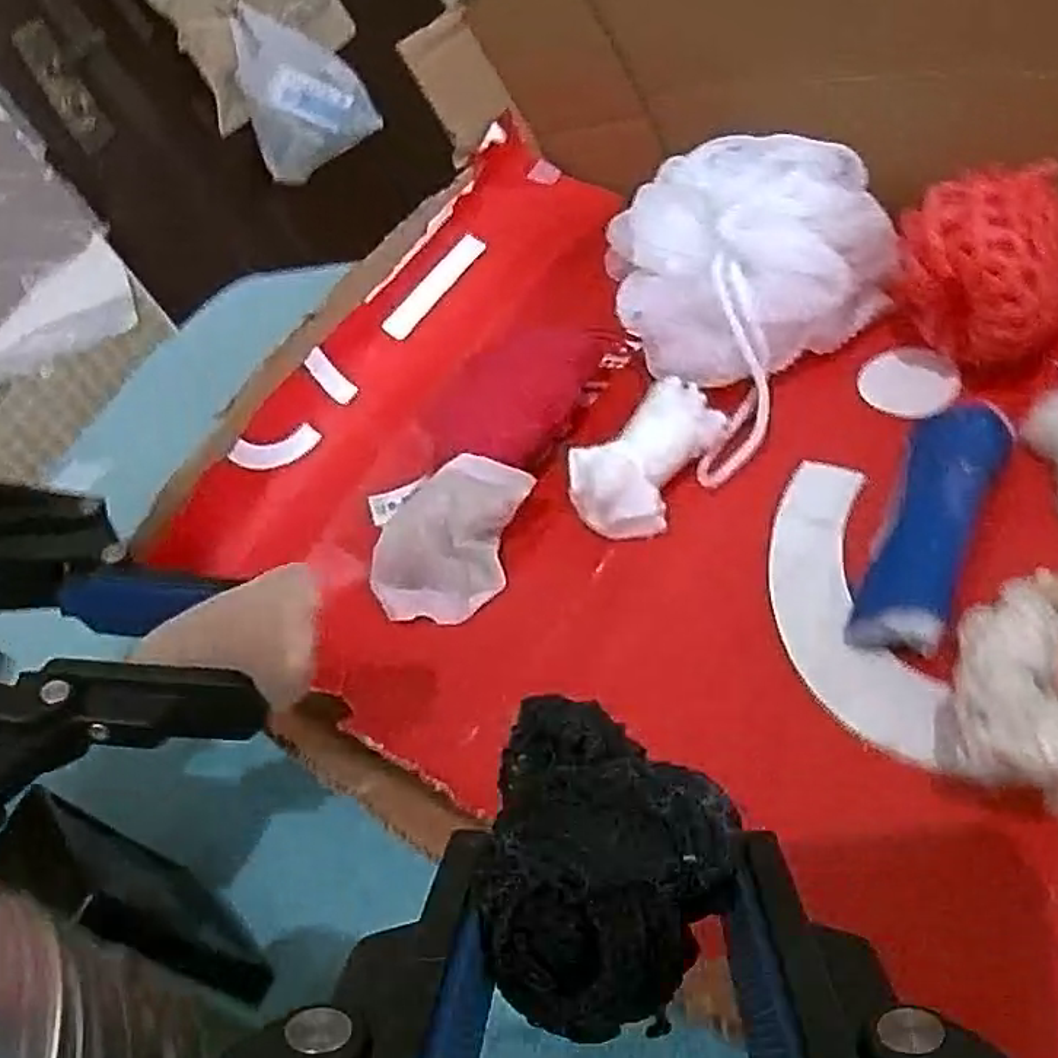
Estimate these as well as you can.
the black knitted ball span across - 0.026m
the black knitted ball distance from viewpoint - 0.095m
